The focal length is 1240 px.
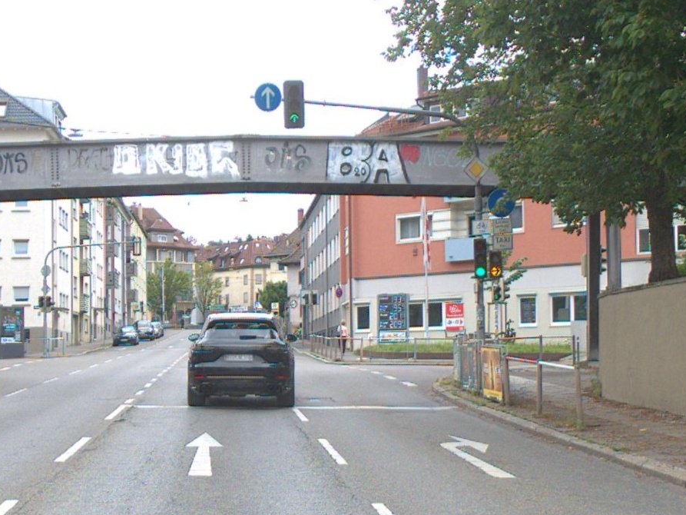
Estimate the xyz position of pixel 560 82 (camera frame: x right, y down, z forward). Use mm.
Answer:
(3708, -2845, 21795)

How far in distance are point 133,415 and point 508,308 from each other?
39987 mm

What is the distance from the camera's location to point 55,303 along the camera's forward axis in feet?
221

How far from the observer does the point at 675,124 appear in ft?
57.4

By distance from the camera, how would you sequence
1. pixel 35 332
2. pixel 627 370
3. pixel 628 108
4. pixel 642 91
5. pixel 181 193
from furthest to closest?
pixel 35 332
pixel 181 193
pixel 627 370
pixel 628 108
pixel 642 91

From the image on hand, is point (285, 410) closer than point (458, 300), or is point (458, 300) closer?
point (285, 410)

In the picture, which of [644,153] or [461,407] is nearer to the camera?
[644,153]

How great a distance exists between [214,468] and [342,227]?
5708 cm

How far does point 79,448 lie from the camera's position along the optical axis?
14.9 metres

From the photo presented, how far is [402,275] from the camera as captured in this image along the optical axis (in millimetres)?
63209

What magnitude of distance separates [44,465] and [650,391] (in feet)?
34.6

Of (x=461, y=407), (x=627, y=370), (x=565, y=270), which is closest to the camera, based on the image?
(x=627, y=370)

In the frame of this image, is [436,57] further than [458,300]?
No

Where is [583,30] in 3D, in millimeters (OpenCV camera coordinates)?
(3217, -2909, 17154)

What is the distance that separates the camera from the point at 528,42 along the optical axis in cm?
1793

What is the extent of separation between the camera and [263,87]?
26712 mm

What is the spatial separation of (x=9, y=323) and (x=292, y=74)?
137 feet

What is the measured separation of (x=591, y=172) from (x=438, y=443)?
7.43 m

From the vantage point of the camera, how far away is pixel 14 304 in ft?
234

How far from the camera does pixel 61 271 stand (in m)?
78.5

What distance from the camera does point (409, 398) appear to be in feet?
82.8

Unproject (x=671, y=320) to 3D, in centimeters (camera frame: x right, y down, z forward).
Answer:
(490, 91, 1896)

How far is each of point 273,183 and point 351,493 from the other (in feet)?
71.9
